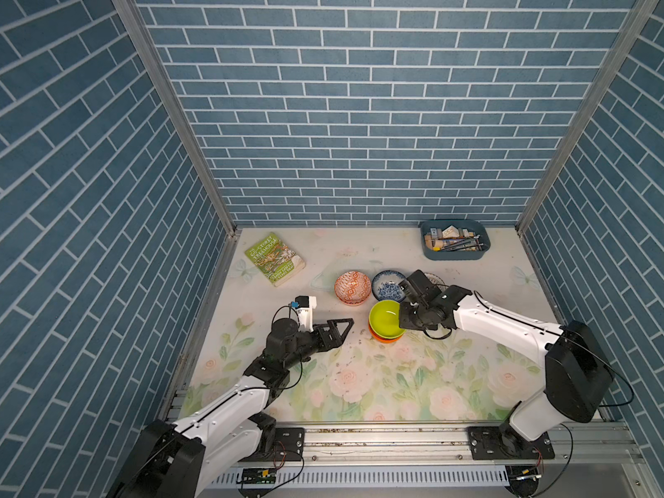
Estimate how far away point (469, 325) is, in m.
0.58
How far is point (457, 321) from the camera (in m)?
0.60
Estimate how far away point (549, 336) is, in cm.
48.3
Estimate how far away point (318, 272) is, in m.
1.09
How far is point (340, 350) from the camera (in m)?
0.91
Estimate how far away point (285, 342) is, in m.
0.64
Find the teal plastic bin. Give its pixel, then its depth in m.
(440, 240), 1.148 m
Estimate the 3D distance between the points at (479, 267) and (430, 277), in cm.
22.2
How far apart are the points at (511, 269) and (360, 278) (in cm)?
55.5
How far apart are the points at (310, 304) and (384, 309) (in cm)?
23.9
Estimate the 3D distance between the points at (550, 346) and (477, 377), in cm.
45.4
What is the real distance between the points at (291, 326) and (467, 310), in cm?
36.8
